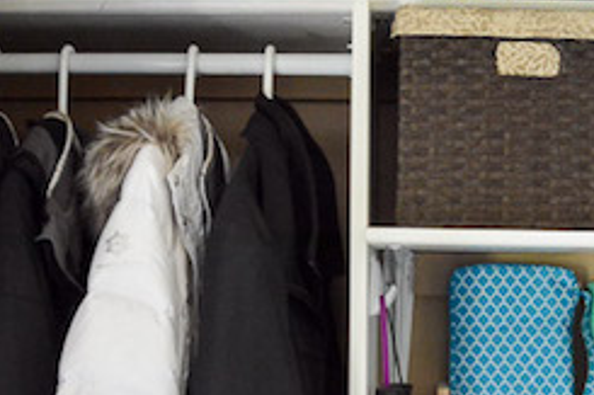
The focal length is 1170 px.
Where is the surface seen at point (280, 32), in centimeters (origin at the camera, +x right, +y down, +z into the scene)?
(-3, -27, 192)

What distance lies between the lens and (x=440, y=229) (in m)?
1.69

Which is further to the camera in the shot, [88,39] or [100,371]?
[88,39]

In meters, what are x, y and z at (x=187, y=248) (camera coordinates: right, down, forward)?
(-0.15, 0.07, 1.63)

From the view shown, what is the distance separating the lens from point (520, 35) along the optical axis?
66.7 inches

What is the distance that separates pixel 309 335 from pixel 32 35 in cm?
71

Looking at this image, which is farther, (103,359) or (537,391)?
(537,391)

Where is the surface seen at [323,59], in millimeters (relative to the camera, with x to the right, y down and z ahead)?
(42, -215, 1817)

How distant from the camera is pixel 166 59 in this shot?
5.98 feet

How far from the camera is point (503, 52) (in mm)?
1693

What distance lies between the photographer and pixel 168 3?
1.78 meters

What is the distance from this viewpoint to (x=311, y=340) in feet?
5.70

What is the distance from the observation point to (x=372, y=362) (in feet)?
5.66

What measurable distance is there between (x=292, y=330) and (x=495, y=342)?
42cm

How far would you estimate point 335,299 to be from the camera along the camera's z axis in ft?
6.81

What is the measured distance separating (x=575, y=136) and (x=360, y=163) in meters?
0.32

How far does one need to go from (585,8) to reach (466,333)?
57cm

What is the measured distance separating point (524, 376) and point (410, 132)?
489mm

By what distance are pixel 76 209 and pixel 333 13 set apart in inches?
18.7

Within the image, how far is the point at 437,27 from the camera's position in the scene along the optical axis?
5.57ft
